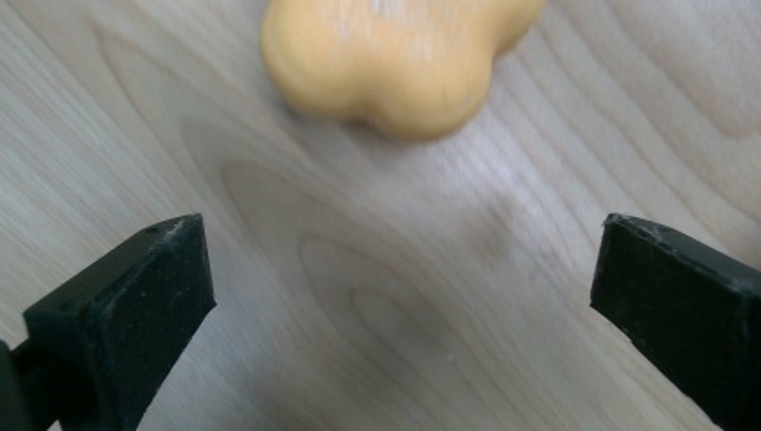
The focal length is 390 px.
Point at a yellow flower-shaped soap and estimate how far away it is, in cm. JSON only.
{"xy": [381, 61], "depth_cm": 8.0}
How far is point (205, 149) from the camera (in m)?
0.108
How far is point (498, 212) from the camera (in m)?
0.117
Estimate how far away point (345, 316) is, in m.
0.117
